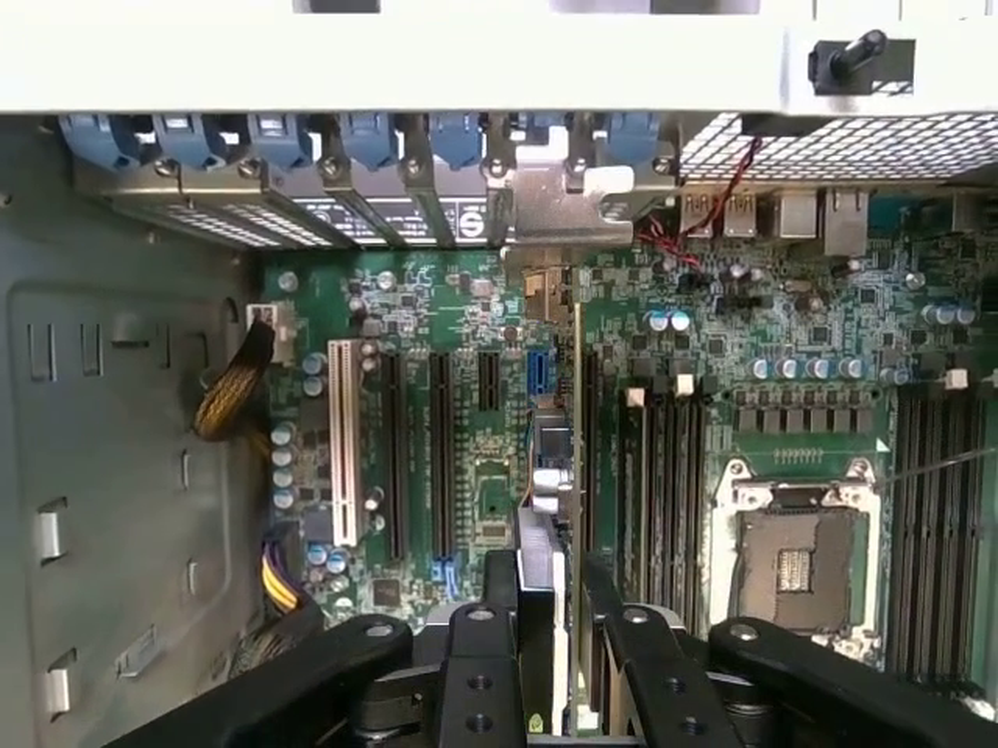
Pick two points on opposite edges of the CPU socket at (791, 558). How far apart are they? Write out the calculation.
Actual span: about 7.6 cm
Edges: (711, 558), (878, 558)
Span in pixels = 878 - 711 = 167 px
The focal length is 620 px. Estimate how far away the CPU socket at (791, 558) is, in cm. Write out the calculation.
Depth = focal length * actual span / span in pixels = 620 * 7.6 / 167 = 28.2 cm
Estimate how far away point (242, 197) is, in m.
0.15
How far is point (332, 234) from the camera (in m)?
0.22
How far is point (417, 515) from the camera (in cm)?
26.7
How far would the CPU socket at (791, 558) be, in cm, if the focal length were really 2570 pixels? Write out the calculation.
Depth = focal length * actual span / span in pixels = 2570 * 7.6 / 167 = 117.0 cm
